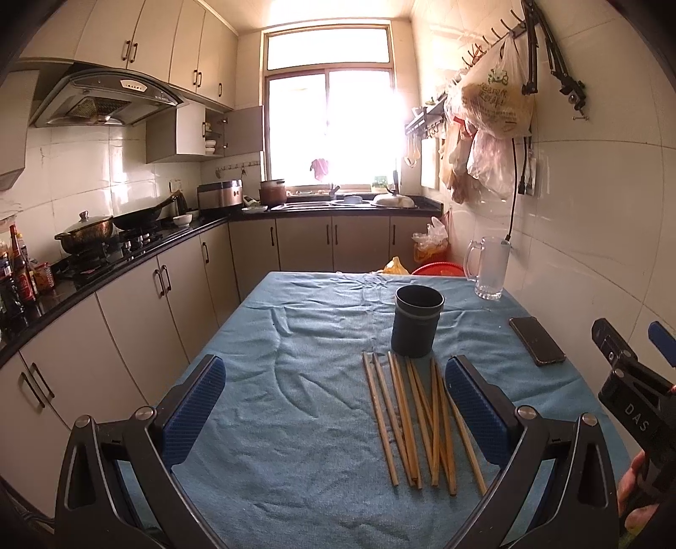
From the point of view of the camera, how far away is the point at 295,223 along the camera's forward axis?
1.66 meters

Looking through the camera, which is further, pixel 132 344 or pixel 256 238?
pixel 256 238

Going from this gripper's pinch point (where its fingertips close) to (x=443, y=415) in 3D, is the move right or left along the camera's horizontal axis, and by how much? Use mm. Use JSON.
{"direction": "right", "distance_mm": 146}

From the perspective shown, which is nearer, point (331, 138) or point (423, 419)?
point (423, 419)

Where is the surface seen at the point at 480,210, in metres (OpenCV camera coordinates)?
(0.643, -0.319, 1.002)

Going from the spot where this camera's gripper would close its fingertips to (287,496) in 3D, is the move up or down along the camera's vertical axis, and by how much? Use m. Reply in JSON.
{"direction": "down", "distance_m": 0.188}

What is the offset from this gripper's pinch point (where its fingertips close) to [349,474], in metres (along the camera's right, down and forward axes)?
(0.015, 0.177, 0.097)

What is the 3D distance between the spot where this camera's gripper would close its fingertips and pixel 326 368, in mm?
289

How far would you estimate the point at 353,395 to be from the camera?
346 millimetres

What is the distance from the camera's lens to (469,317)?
525 millimetres

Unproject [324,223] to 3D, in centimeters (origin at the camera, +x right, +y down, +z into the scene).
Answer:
(-7.6, -37.6, 164.7)

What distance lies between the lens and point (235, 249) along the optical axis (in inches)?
69.36

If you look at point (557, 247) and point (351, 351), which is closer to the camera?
point (351, 351)

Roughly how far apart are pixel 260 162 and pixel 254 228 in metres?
0.76

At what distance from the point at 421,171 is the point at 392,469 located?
2.05m

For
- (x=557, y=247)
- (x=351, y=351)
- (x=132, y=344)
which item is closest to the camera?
(x=351, y=351)

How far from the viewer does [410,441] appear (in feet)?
0.86

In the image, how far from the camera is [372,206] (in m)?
1.64

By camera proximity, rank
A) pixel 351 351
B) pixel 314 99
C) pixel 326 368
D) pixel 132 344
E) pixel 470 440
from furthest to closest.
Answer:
pixel 314 99
pixel 132 344
pixel 351 351
pixel 326 368
pixel 470 440

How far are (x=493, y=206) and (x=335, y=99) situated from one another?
174.5cm

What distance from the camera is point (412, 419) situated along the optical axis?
0.30 meters

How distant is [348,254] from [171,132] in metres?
1.49

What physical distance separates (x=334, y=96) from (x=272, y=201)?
110.3 centimetres

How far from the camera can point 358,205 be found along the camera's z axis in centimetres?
167.1

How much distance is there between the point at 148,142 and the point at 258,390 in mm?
1894

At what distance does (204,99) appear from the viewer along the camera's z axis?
138.0 centimetres

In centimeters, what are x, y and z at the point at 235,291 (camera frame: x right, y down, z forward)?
(-75.9, 7.5, 184.8)
